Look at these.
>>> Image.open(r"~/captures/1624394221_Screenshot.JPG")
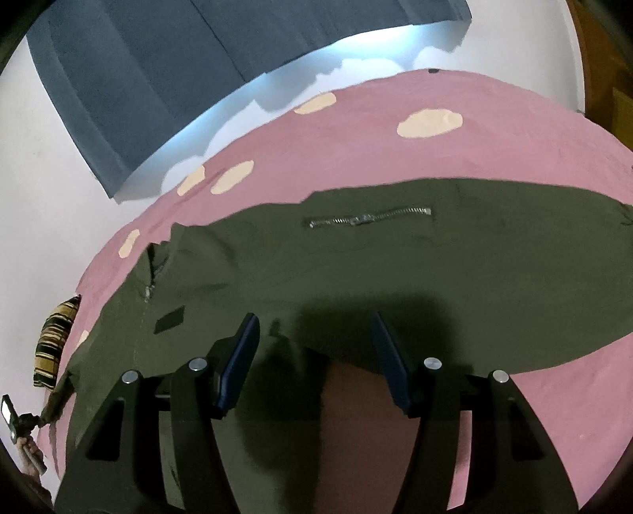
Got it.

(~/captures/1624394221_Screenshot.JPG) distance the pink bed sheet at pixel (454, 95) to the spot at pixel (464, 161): 23.3 cm
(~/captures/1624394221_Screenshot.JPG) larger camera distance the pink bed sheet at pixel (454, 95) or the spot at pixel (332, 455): the pink bed sheet at pixel (454, 95)
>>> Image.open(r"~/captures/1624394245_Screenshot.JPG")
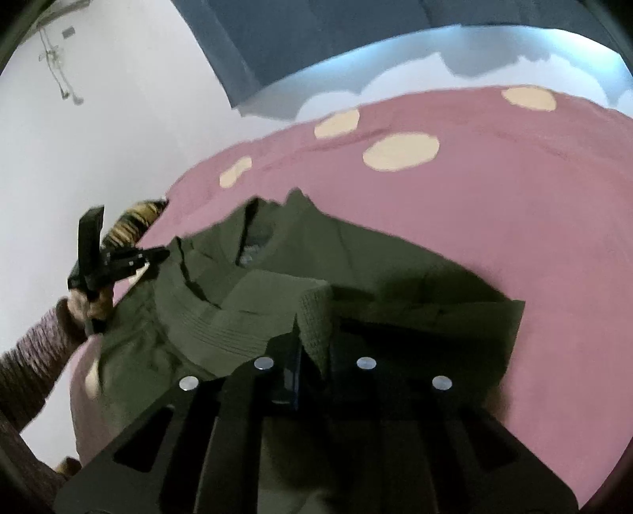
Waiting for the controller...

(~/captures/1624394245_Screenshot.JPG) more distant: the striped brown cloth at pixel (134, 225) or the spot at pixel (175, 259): the striped brown cloth at pixel (134, 225)
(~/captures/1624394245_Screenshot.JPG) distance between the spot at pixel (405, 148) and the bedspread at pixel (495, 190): 14.5 cm
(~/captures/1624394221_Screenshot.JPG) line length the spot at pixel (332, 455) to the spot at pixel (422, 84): 60.0 cm
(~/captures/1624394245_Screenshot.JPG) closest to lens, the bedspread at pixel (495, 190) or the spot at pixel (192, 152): the bedspread at pixel (495, 190)
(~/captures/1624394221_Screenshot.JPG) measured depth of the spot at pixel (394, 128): 31.3 cm
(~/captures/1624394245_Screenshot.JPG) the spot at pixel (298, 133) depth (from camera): 52.8 cm
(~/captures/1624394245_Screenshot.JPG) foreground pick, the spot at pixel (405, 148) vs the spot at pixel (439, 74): the spot at pixel (405, 148)
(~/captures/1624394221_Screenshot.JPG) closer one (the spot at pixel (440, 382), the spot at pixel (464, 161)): the spot at pixel (440, 382)
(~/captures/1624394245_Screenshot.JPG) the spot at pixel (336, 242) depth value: 22.9 cm
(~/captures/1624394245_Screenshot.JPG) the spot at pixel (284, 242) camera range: 27.0 cm
